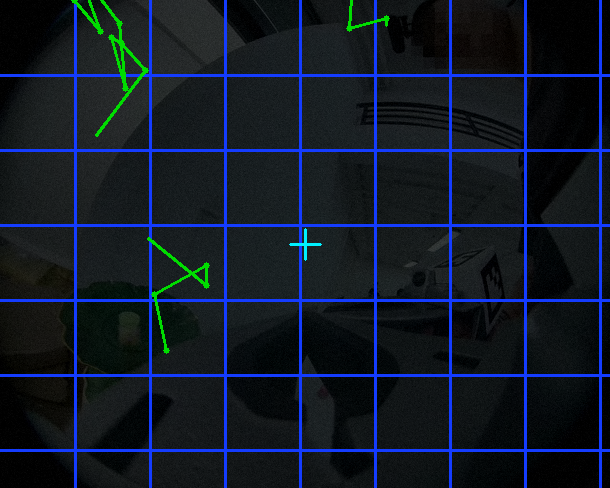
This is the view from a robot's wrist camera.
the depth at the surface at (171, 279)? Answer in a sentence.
It's about 0.40 metres away.

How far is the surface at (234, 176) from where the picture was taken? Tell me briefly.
About 0.55 metres.

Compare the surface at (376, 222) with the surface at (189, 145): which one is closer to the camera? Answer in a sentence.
It's the surface at (189, 145).

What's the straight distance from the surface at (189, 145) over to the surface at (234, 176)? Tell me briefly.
Close to 0.22 metres.

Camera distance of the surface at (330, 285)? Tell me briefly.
2.14 metres, roughly.

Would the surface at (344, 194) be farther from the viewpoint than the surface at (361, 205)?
no

